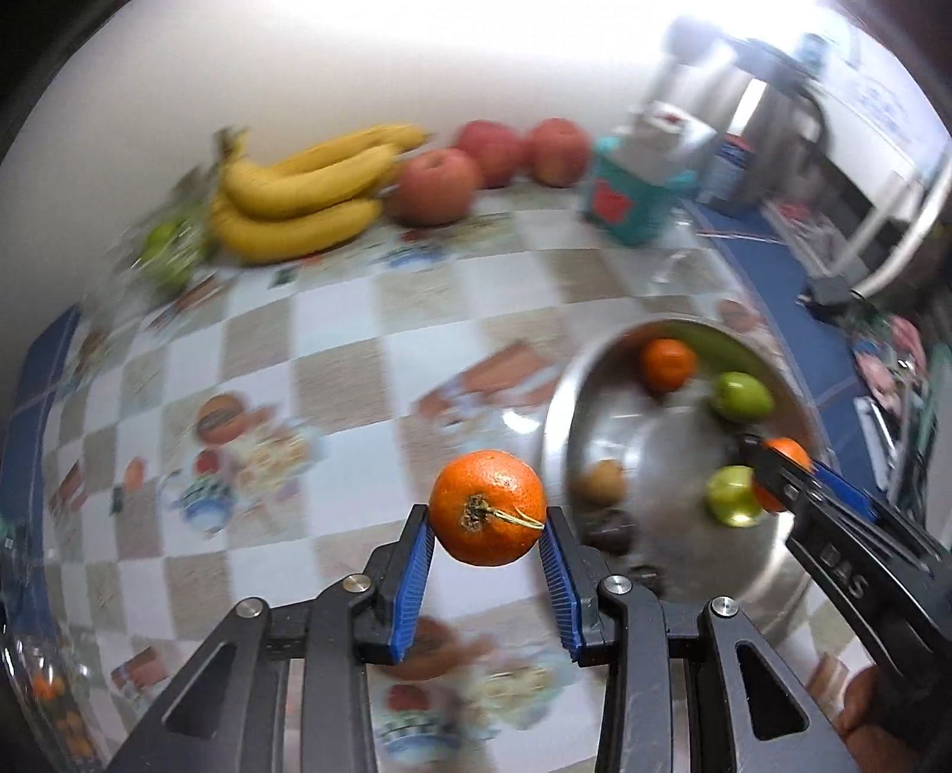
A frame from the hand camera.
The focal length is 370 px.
[request] To slide the orange near (487, 500) horizontally in the image until it touches the green fruit near (742, 398), which way does the orange near (487, 500) move, left or right?
a. right
b. left
[reply] a
[request] Were both items moved onto the same ray from the camera without changing their distances, which would be the occluder, the green fruit near (742, 398) or the orange near (487, 500)?
a. the orange
b. the green fruit
[reply] a
[request] To hold on to the teal box near (626, 205) for as long as possible while panning, which way should the camera go, left or right?
a. left
b. right
[reply] b
[request] To get the orange near (487, 500) sharp after focusing on the green fruit near (742, 398), would the focus have to move farther out?
a. no
b. yes
[reply] a
[request] With the photo rotated by two full turns, is the green fruit near (742, 398) to the left or right of the orange near (487, 500)?
a. left
b. right
[reply] b
